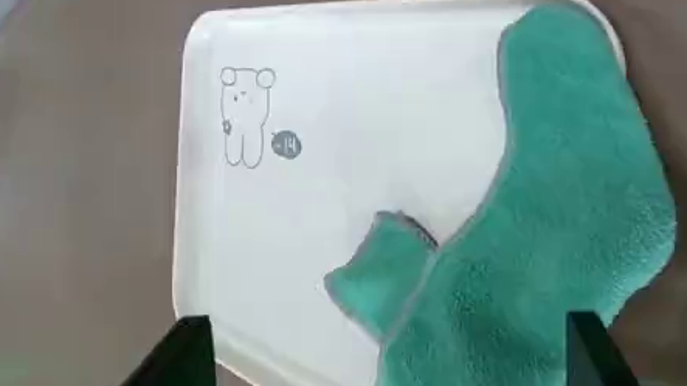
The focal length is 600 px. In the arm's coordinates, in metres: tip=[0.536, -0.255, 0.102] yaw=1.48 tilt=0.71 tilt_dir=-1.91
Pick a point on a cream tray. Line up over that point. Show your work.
Cream tray: pixel (312, 183)
Where the gripper would land: (535, 268)
Offset right in the picture ≈ -0.157 m
Offset up in the picture ≈ 0.020 m
Picture right, in the arm's axes = (cos(yaw), sin(yaw)) = (cos(1.48), sin(1.48)) = (0.091, 0.996)
Picture up, in the arm's axes = (-sin(yaw), cos(yaw)) = (-0.996, 0.091)
Move = offset right × picture right + offset up × picture up = -0.157 × (0.091, 0.996) + 0.020 × (-0.996, 0.091) = (-0.034, -0.155) m
Target = tip + move = (0.536, -0.255) + (-0.034, -0.155) = (0.502, -0.410) m
Distance to move = √((-0.034)² + (-0.155)²) = 0.159 m
Lined up already (within 0.02 m)? 0.159 ≥ 0.02, so no
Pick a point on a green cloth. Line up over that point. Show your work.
Green cloth: pixel (552, 242)
Where the gripper would land: (535, 268)
Offset right in the picture ≈ 0.006 m
Offset up in the picture ≈ 0.010 m
Picture right, in the arm's axes = (cos(yaw), sin(yaw)) = (cos(1.48), sin(1.48)) = (0.091, 0.996)
Picture up, in the arm's axes = (-sin(yaw), cos(yaw)) = (-0.996, 0.091)
Move = offset right × picture right + offset up × picture up = 0.006 × (0.091, 0.996) + 0.010 × (-0.996, 0.091) = (-0.009, 0.007) m
Target = tip + move = (0.536, -0.255) + (-0.009, 0.007) = (0.527, -0.248) m
Distance to move = √((-0.009)² + 0.007²) = 0.011 m
Lined up already (within 0.02 m)? 0.011 < 0.02, so yes
